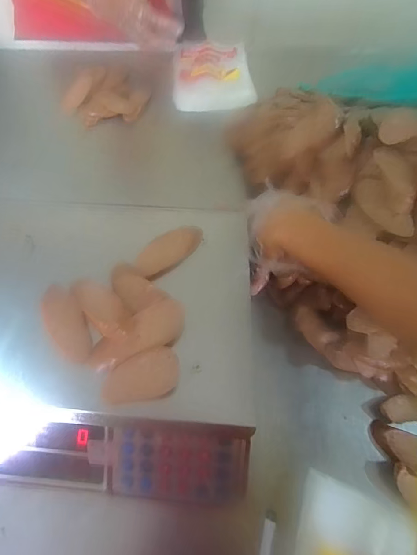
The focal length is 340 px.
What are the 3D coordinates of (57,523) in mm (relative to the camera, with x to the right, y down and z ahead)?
(-173, 276, 386)

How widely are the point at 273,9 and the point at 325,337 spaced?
5.737 ft

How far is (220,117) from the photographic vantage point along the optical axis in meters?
0.669

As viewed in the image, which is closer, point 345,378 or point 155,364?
point 155,364

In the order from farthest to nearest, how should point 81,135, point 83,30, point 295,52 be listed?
point 295,52 → point 83,30 → point 81,135

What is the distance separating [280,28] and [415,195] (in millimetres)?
1663

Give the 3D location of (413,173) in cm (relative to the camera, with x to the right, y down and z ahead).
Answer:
(23.7, -12.5, 41.8)

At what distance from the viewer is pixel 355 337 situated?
0.442m

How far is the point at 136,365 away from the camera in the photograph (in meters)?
0.330

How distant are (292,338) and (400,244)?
0.181 metres

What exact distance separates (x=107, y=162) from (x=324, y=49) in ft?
4.922

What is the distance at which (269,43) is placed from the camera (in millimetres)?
1662

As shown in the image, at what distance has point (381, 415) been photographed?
0.452 meters

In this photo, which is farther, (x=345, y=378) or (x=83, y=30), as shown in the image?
(x=83, y=30)

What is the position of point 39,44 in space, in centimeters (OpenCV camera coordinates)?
(-42.5, -58.9, 75.5)

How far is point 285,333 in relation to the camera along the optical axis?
50.1 cm

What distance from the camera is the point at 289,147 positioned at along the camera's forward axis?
0.493 m

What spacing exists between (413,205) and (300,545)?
1.250 ft

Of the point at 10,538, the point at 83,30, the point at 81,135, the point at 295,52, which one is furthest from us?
the point at 295,52

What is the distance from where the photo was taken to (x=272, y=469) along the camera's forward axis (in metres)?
0.423

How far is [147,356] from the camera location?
0.331 meters

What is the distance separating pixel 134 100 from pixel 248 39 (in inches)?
53.36
